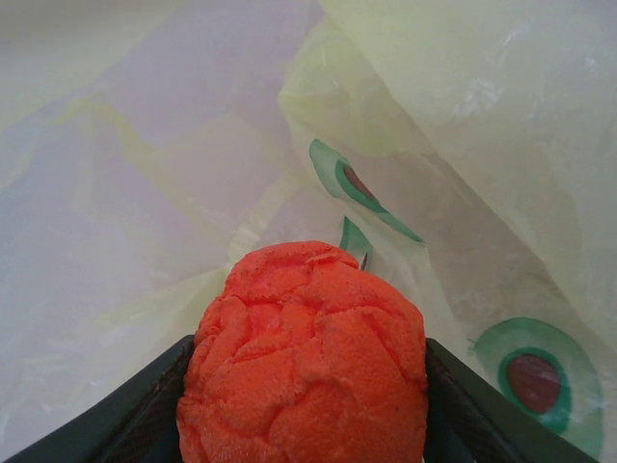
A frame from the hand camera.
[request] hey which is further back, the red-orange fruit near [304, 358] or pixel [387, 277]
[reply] Of the two, the red-orange fruit near [304, 358] and pixel [387, 277], the farther is pixel [387, 277].
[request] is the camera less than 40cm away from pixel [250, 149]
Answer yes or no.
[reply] yes
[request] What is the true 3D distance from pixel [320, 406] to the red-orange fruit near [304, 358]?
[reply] The distance of pixel [320, 406] from the red-orange fruit near [304, 358] is about 0.9cm.
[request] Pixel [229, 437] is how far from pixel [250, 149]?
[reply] The segment joining pixel [250, 149] and pixel [229, 437] has a length of 20.1cm.
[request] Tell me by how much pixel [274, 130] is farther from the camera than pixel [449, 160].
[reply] The depth gap between pixel [449, 160] and the farther pixel [274, 130] is 6.7cm.
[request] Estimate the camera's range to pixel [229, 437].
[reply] Relative to the camera, pixel [229, 437] sits at a depth of 6.8cm.
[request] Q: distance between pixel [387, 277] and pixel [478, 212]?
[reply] The estimated distance from pixel [478, 212] to pixel [387, 277] is 4.9cm.
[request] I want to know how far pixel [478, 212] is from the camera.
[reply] The depth of pixel [478, 212] is 15.9cm.
